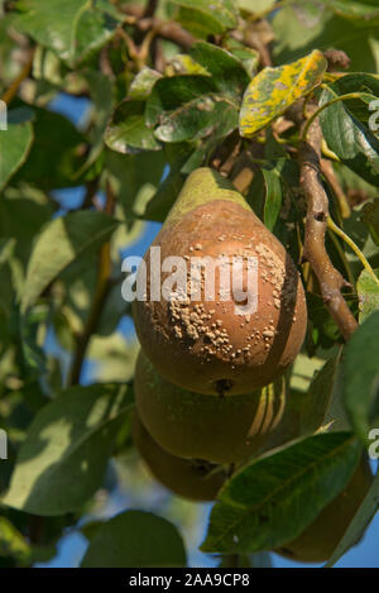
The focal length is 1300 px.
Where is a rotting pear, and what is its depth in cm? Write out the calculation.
Position in the image: (221, 317)
Edges: (209, 168), (229, 393)
Size in the image = √((229 − 209)² + (393 − 168)²) = 226 px
True size ≈ 9.4 cm
Distance from the camera = focal length × true size ÷ size in the image = 1300 × 9.4 ÷ 226 = 54.1 cm
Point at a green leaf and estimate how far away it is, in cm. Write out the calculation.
Position in the image: (281, 493)
Edges: (201, 549), (356, 440)
Size in the image = √((356 − 201)² + (549 − 440)²) = 189 px
True size ≈ 7.2 cm
Distance from the camera = focal length × true size ÷ size in the image = 1300 × 7.2 ÷ 189 = 49.5 cm
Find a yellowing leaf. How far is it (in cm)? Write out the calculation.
Position in the image: (279, 91)
Edges: (240, 123), (322, 55)
Size in the image = √((322 − 240)² + (123 − 55)²) = 107 px
True size ≈ 4.9 cm
Distance from the camera = focal length × true size ÷ size in the image = 1300 × 4.9 ÷ 107 = 59.5 cm
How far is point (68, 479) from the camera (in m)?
0.753
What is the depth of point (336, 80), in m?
0.604
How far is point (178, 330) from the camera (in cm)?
53.4
